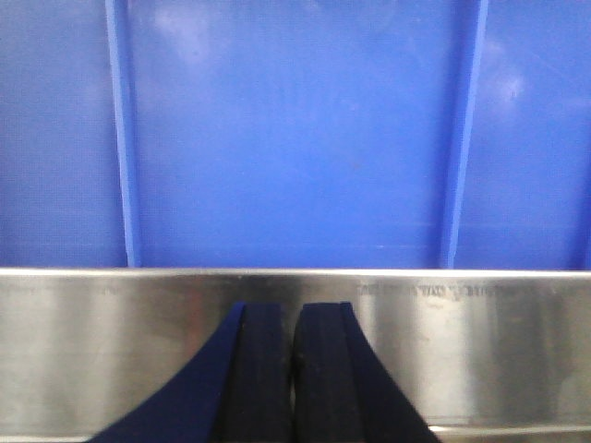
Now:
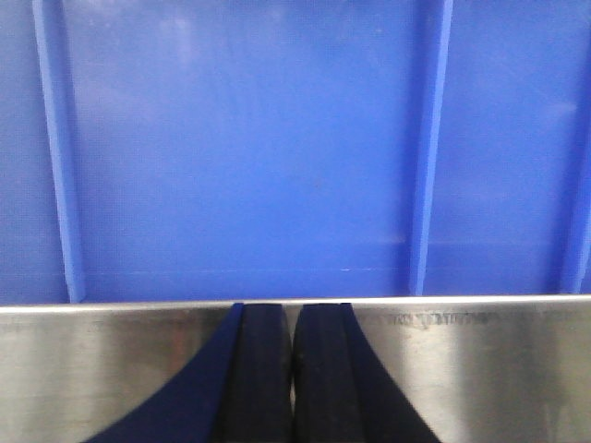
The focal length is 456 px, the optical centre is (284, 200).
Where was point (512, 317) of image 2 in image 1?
[537, 292]
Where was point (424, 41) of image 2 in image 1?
[459, 35]
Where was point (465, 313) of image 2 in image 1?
[495, 286]
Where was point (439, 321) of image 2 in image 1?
[469, 293]
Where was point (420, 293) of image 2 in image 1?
[452, 269]
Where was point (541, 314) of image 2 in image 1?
[565, 289]
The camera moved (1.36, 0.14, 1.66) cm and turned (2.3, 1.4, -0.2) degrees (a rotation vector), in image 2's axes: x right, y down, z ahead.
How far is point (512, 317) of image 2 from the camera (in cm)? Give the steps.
Same point in image 1: (537, 292)
Lens distortion: small
With the camera's turn undone = (537, 292) rotated by (-2.3, -1.4, 0.2) degrees = (524, 311)
Parallax in x = 524 - 512 = 12 px
Pixels from centre = 524 - 284 = 240 px
Depth = (focal length × move right - pixels from centre × move ahead) / parallax = (456 × 1.36 - 240 × 1.66) / 12 = (620.16 - 398.4) / 12 = 221.76 / 12 = 18.5 cm
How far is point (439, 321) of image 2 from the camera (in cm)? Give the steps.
Same point in image 1: (469, 293)
Lens distortion: small
With the camera's turn undone = (469, 293) rotated by (-2.3, -1.4, 0.2) degrees = (457, 312)
Parallax in x = 457 - 439 = 18 px
Pixels from centre = 457 - 284 = 173 px
Depth = (focal length × move right - pixels from centre × move ahead) / parallax = (456 × 1.36 - 173 × 1.66) / 18 = (620.16 - 287.18) / 18 = 332.98 / 18 = 18.5 cm
